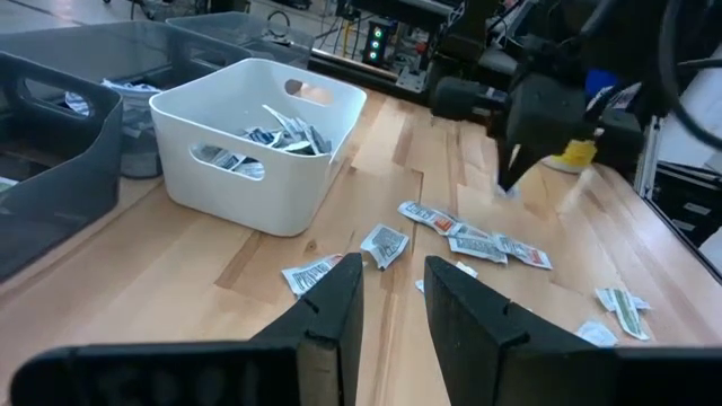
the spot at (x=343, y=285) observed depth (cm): 8.3
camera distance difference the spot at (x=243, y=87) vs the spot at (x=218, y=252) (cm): 11.6
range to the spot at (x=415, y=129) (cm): 55.1
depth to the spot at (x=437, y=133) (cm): 55.8
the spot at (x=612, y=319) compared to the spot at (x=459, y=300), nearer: spot at (x=459, y=300)
